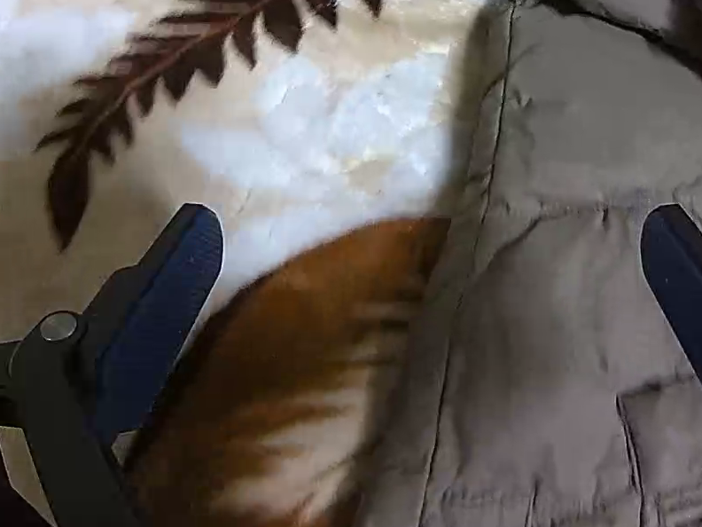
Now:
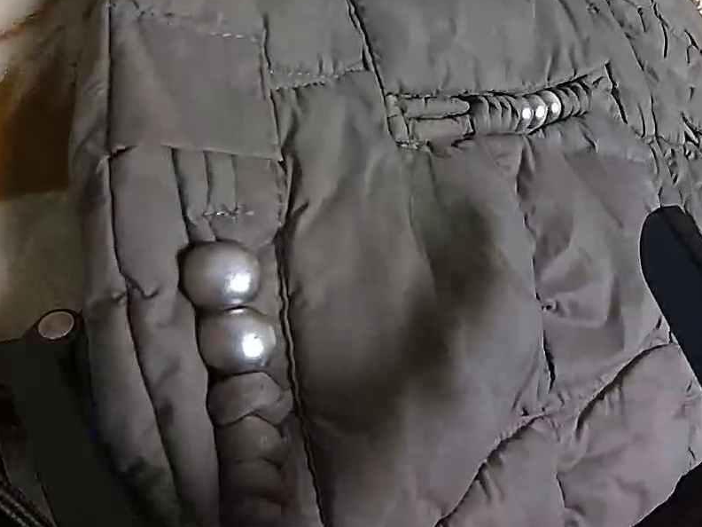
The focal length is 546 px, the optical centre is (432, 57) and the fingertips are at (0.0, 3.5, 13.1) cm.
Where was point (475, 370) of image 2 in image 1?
out of view
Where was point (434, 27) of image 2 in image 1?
[698, 444]
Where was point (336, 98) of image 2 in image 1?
[582, 526]
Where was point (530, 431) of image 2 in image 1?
out of view
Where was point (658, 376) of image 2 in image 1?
out of view
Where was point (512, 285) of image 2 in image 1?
out of view
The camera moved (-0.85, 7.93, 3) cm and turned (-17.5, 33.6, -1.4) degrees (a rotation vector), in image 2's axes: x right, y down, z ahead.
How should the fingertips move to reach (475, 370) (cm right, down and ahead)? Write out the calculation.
Match in image 1: out of view, so can't triangulate
Estimated depth ≈ 10.3 cm
Right of the camera ≈ 0.9 cm
Down from the camera ≈ 6.7 cm
Offset = (right, down, depth) - fingertips = (0.9, 6.7, 10.3) - (0.0, 3.5, 13.1) = (0.9, 3.2, -2.8) cm
If I closed now, would that point be between the fingertips? no
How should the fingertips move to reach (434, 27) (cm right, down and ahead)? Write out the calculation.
Match in image 1: (698, 444)
Lens distortion: too large to triangulate
Estimated depth ≈ 15.7 cm
Right of the camera = (x - centre x) × depth / focal length = (434 - 432) × 15.7 / 546 = 0.1 cm
Down from the camera = (y - centre y) × depth / focal length = (27 - 57) × 15.7 / 546 = -0.9 cm
Offset = (right, down, depth) - fingertips = (0.1, -0.9, 15.7) - (0.0, 3.5, 13.1) = (0.1, -4.4, 2.6) cm
If I closed now, would that point be between the fingertips? no
